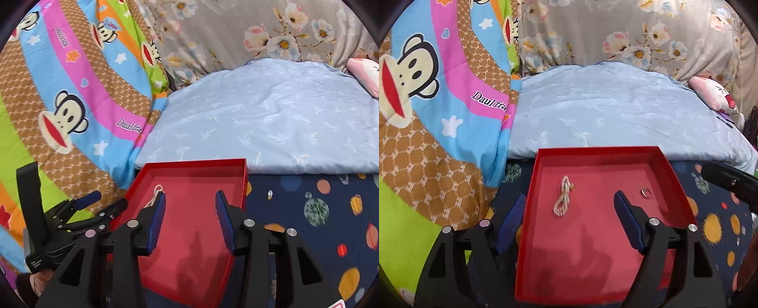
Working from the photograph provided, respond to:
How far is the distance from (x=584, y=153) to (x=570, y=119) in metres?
0.131

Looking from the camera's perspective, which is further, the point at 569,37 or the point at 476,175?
the point at 569,37

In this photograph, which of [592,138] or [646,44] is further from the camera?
[646,44]

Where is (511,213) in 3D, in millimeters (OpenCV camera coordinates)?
(-37, 39, 85)

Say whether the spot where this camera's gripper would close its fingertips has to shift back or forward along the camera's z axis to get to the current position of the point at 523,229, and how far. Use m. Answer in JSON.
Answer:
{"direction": "forward", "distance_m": 0.021}

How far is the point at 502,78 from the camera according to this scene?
41.6cm

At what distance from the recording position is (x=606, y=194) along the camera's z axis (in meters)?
0.239

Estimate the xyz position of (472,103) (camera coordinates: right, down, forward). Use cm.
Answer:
(-25.4, -13.3, 30.7)

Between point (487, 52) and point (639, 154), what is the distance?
580 mm

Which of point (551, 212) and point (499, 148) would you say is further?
point (499, 148)

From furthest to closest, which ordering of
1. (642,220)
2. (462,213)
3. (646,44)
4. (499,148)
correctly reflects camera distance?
1. (646,44)
2. (499,148)
3. (462,213)
4. (642,220)

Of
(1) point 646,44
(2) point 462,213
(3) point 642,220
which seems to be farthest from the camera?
(1) point 646,44

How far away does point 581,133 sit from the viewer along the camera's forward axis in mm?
315

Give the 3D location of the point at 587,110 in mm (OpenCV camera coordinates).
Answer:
(52, -122, 394)

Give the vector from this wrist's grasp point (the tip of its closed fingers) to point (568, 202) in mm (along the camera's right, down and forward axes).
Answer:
(-1, 43, 94)

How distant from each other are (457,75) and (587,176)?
1.408 ft

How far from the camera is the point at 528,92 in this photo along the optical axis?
521mm

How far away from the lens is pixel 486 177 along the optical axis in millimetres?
241

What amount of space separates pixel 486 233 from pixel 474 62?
51.7cm

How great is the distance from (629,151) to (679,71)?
103.3cm

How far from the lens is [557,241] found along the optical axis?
0.183 m

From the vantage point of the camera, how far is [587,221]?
0.204m

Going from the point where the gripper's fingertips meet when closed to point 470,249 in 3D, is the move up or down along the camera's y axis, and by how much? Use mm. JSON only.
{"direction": "down", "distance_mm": 20}

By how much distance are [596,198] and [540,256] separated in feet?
0.426

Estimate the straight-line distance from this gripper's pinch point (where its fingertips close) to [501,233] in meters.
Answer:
0.074

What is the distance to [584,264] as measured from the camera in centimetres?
15.4

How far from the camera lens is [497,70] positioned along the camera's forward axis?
40.8cm
